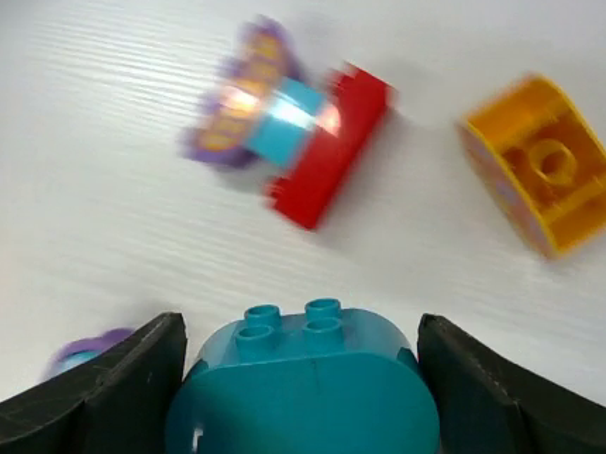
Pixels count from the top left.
**Question:** Please compute the straight-line distance between the point at (78, 224) and the orange rounded brick seen at (544, 165).
(A) 28.4cm
(B) 14.1cm
(C) 20.0cm
(D) 40.3cm
**Answer:** (C) 20.0cm

**Question:** Please compute the straight-line distance between the teal rounded brick seen at (302, 439) and the point at (400, 158).
(A) 3.0cm
(B) 15.2cm
(C) 8.9cm
(D) 5.2cm
**Answer:** (B) 15.2cm

**Question:** Please compute the straight-line distance between the point at (224, 3) and the point at (361, 7).
(A) 6.1cm
(B) 13.2cm
**Answer:** (A) 6.1cm

